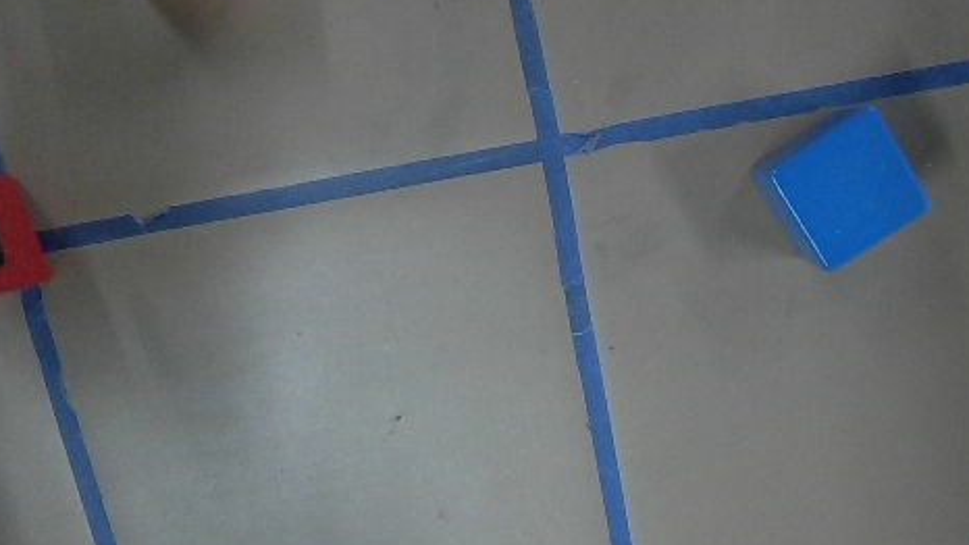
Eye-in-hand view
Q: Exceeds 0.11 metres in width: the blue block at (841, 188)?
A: no
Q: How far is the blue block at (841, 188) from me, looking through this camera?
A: 0.388 metres
